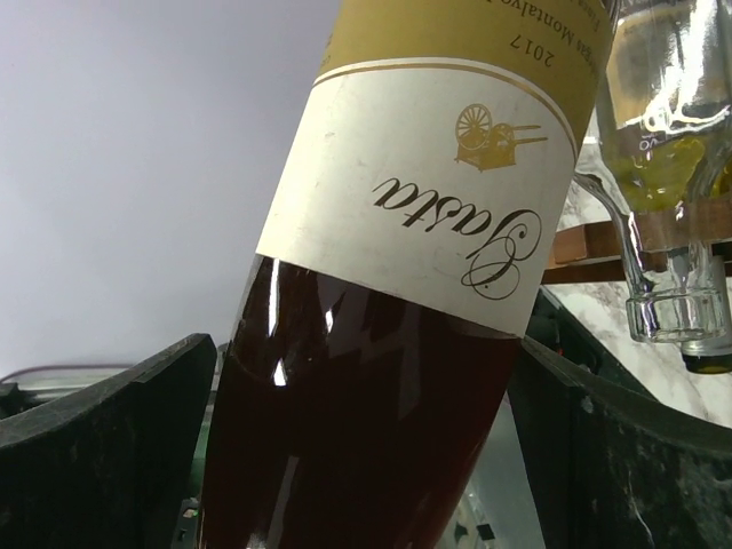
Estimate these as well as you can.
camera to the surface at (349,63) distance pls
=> Roughly 11.1 cm.
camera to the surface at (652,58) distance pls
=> Roughly 16.2 cm.
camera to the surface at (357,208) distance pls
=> Roughly 10.5 cm.
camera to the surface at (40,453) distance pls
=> Roughly 7.2 cm.
